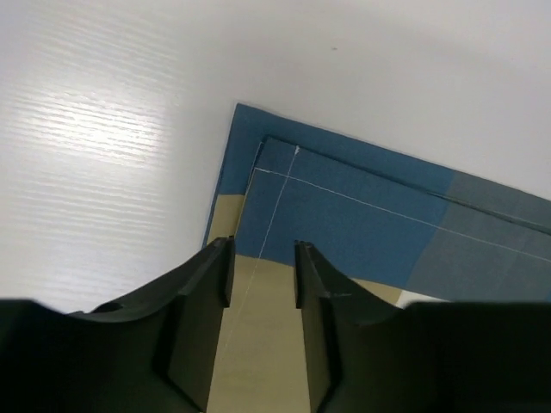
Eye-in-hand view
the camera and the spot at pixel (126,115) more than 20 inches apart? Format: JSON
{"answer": false}
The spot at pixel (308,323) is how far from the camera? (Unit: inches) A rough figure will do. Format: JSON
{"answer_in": 4}
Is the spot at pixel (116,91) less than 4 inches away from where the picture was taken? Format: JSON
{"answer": false}
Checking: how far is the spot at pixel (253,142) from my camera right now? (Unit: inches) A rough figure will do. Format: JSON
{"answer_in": 8}
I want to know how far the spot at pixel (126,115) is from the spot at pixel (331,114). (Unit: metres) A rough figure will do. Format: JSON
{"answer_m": 0.12}
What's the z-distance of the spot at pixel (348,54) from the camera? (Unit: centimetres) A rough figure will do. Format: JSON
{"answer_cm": 21}
